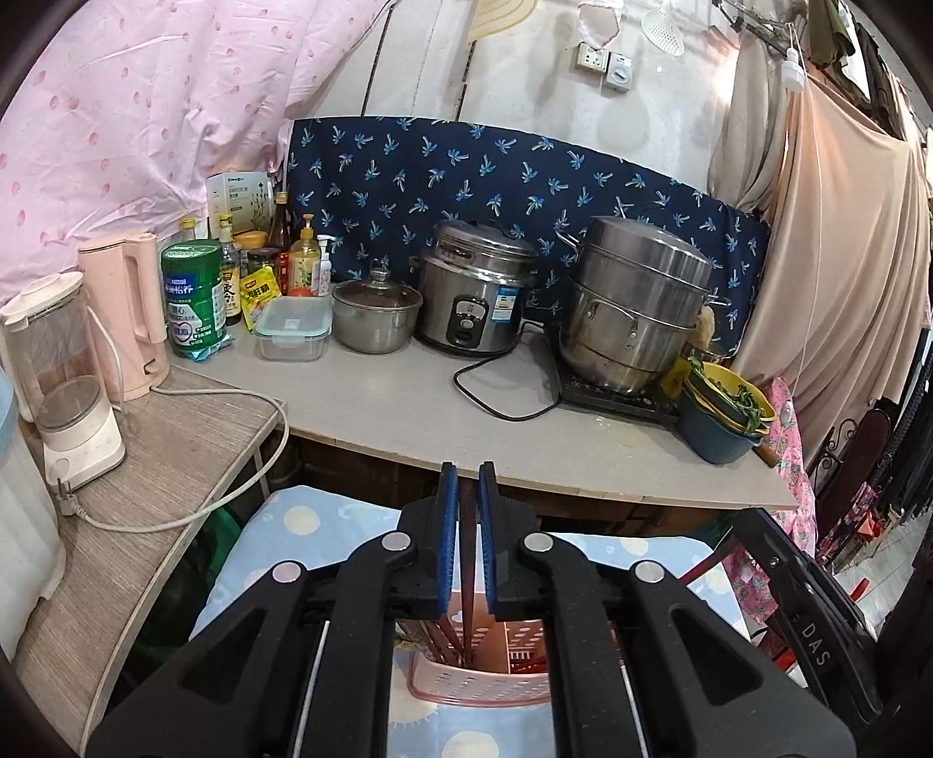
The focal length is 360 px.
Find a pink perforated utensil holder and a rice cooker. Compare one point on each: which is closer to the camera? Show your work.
Pink perforated utensil holder: pixel (500, 646), depth ~ 21.9 cm
Rice cooker: pixel (477, 274), depth ~ 66.6 cm
Compare the depths: 21.9 < 66.6
Closer: pink perforated utensil holder
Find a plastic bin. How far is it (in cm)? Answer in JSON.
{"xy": [293, 327], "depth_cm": 58.6}
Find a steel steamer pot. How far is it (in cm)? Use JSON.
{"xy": [639, 293], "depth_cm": 56.5}
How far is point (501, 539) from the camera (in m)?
0.084
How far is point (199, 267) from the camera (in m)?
0.461
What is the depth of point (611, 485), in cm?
50.3
